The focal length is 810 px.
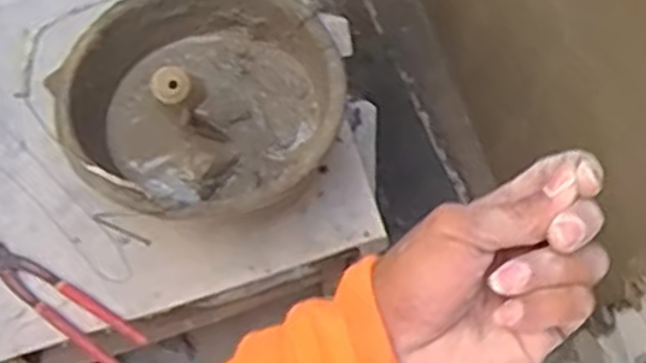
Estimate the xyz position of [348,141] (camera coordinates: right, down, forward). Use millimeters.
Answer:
(33, -52, 1035)

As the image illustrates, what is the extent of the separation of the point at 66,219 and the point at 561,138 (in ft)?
2.00

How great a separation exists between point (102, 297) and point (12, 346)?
0.10m

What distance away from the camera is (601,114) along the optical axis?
3.147 feet

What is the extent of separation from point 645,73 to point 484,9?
367 mm

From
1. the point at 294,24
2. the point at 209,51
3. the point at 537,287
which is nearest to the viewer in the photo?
the point at 537,287

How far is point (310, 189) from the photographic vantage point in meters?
0.99

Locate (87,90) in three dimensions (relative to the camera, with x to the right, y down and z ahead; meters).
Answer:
(-0.244, -0.097, 0.883)

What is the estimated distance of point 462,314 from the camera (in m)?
0.36

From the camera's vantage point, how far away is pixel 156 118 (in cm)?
91.2

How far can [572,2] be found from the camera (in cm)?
93.7

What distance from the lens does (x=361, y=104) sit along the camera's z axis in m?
1.06

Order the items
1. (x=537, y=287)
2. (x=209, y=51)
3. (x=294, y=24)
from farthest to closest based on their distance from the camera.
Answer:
(x=209, y=51) > (x=294, y=24) > (x=537, y=287)

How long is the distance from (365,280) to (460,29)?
0.99m

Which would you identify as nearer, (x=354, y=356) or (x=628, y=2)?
(x=354, y=356)

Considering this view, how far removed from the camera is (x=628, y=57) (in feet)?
2.96

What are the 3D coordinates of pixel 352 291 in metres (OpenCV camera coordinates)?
(0.014, 0.048, 0.360)

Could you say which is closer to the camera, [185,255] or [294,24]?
[294,24]

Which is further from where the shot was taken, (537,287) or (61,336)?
(61,336)

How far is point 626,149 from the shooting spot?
947 mm

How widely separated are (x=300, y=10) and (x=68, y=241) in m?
0.39

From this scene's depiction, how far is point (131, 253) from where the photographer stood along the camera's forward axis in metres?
0.99

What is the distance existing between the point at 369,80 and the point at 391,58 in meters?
0.07
